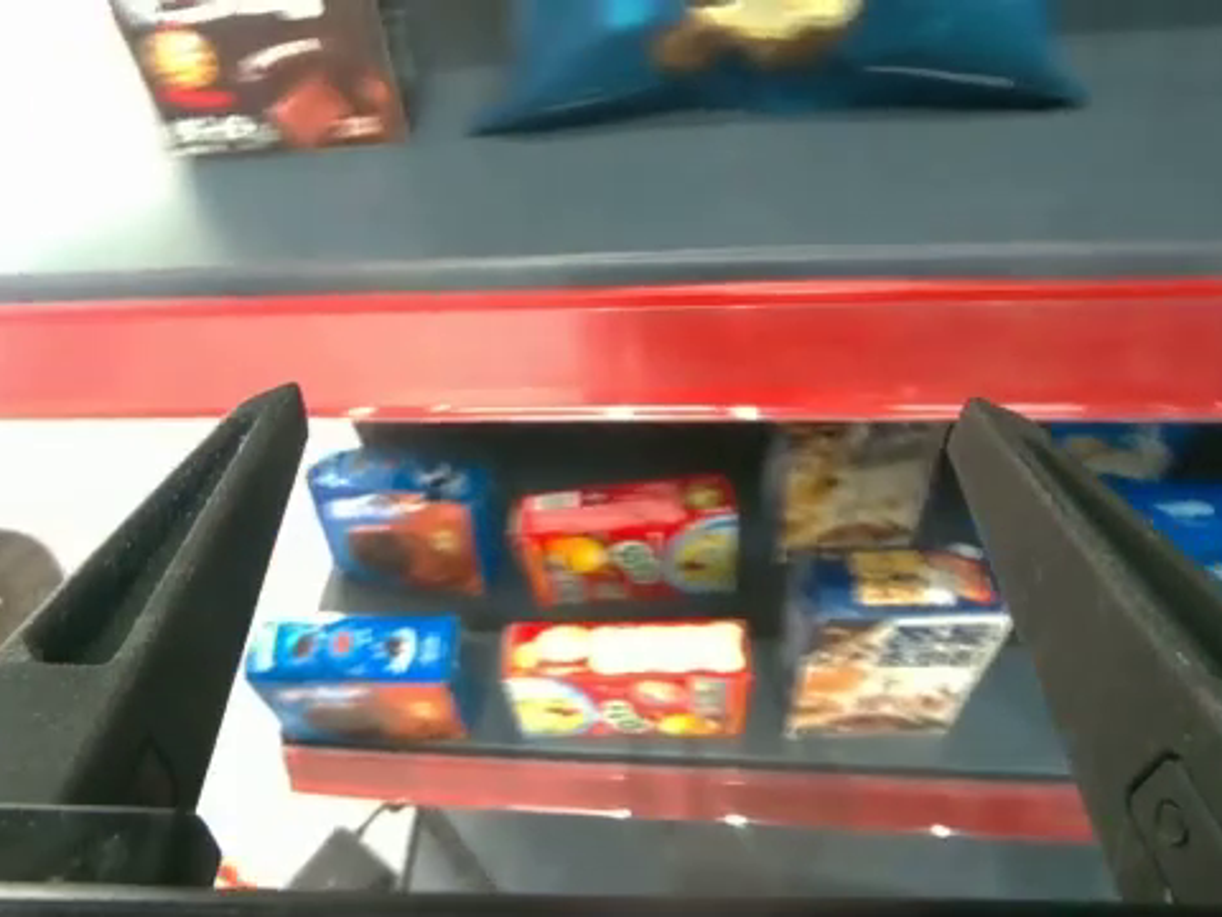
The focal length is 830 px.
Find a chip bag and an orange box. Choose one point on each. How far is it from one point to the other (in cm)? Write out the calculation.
Chip bag: at (622, 59), depth ≈ 26.5 cm
Orange box: at (627, 676), depth ≈ 52.6 cm
Gap across the image ≈ 26.3 cm
Depth gap = 52.6 - 26.5 = 26.1 cm
Straight-line distance = sqrt(gap across the image^2 + depth gap^2) = sqrt(26.3^2 + 26.1^2) = 37.1 cm
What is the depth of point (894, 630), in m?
0.465
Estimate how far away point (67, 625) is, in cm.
8.1
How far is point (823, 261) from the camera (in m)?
0.240
